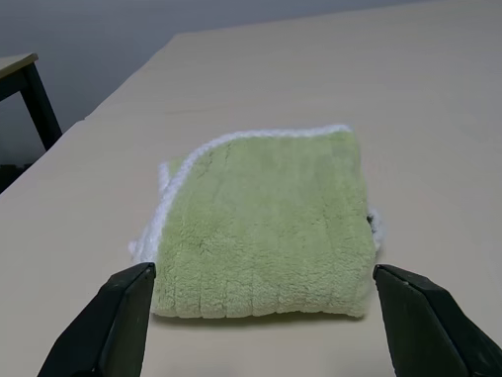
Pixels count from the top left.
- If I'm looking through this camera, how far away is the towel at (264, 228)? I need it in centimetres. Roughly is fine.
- Around 21 cm.
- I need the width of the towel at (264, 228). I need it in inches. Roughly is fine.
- I'd estimate 5 in.
